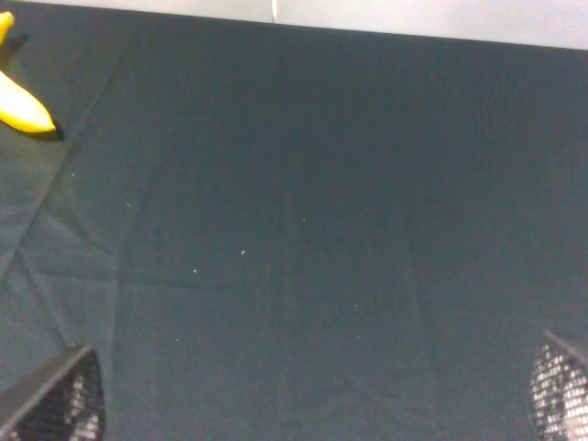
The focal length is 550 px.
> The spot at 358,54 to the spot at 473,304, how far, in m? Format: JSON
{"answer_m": 0.331}
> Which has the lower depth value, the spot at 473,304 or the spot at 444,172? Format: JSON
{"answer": "spot at 473,304"}
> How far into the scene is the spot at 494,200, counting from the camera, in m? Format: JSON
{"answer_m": 0.493}
